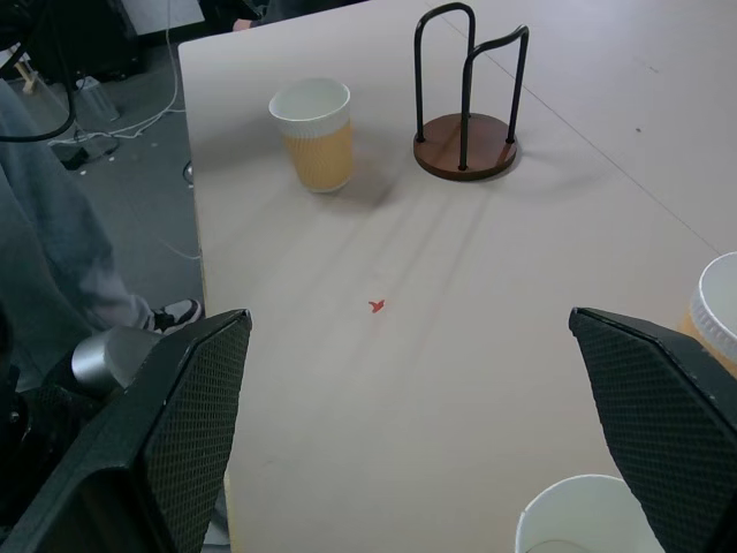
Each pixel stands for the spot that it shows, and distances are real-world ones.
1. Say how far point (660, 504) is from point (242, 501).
9.7 inches
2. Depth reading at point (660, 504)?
2.9 inches
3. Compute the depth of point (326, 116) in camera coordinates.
14.9 inches
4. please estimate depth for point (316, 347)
12.9 inches
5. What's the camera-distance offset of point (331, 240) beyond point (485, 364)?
3.6 inches
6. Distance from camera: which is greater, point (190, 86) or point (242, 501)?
point (190, 86)
